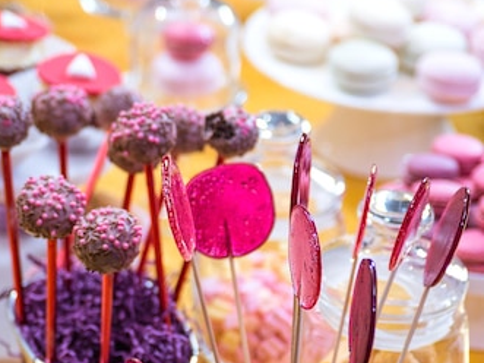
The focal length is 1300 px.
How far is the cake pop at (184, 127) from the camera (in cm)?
106.3
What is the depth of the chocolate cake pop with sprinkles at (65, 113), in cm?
107.4
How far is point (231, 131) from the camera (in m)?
1.065
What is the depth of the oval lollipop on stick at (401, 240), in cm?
83.1
